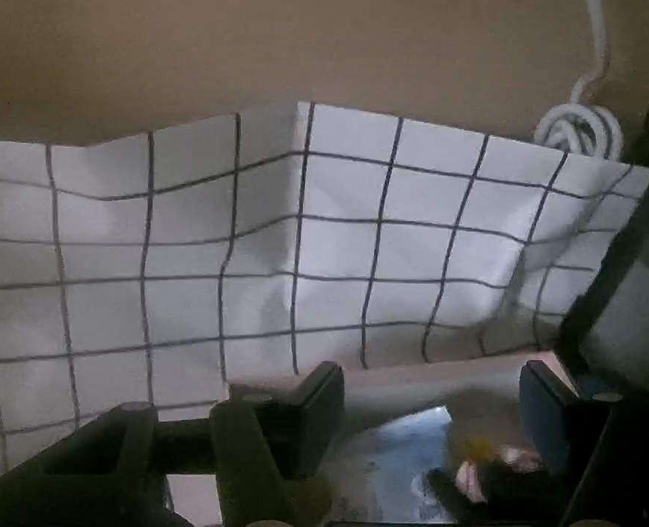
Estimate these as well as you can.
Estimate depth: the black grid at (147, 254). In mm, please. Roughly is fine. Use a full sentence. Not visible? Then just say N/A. The camera sees the black grid at (147, 254) at a depth of 283 millimetres.
